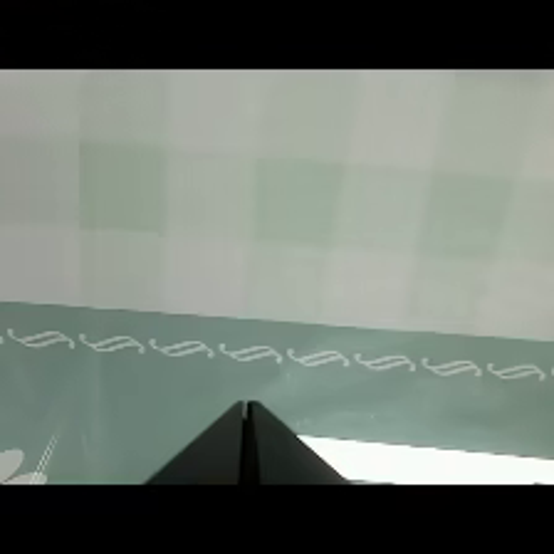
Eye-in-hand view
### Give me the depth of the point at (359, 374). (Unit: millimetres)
The range from the camera to the point at (359, 374) is 327 millimetres.

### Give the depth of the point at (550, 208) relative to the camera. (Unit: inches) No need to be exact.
The point at (550, 208) is at a depth of 11 inches.

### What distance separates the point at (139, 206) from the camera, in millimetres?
Seen from the camera, the point at (139, 206) lies at a depth of 286 millimetres.

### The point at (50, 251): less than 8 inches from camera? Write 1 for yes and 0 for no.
0

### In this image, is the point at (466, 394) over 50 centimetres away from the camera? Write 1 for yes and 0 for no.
0

